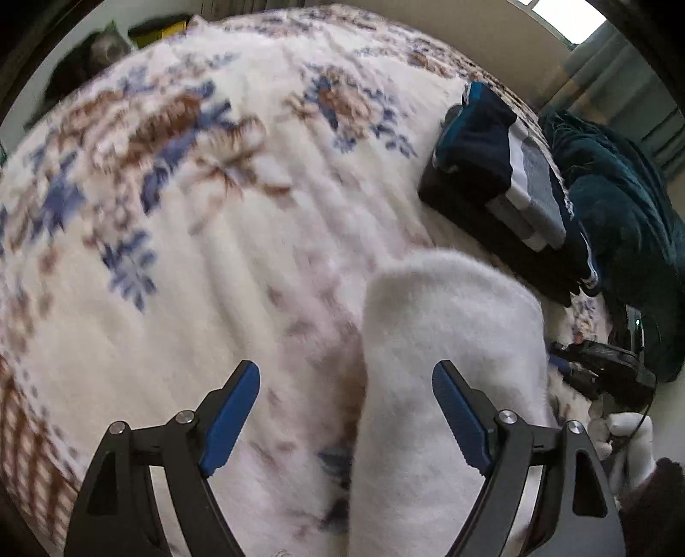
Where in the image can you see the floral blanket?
[193,193]

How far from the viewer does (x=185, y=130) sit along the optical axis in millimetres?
203

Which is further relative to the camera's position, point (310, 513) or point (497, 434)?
point (310, 513)

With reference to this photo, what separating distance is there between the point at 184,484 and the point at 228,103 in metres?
0.338

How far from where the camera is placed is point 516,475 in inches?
1.74

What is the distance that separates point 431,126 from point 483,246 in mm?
212

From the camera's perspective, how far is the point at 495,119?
0.263m

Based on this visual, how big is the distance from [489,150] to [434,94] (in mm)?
279

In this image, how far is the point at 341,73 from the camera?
313mm

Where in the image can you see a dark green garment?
(620, 214)

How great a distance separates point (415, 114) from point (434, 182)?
0.168 m

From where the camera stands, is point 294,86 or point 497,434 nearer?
point 497,434

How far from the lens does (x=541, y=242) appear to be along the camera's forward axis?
0.258 meters

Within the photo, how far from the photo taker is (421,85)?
39.4 cm

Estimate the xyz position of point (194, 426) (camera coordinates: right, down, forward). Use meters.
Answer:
(-0.046, 0.042, 0.063)

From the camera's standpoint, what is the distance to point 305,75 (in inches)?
11.09

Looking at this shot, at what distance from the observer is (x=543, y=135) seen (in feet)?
2.002

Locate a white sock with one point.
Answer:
(445, 342)

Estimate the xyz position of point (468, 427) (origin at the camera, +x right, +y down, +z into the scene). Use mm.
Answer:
(43, 47, 74)

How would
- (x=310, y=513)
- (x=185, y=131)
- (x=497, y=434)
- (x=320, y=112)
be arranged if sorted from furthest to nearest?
(x=320, y=112), (x=185, y=131), (x=310, y=513), (x=497, y=434)
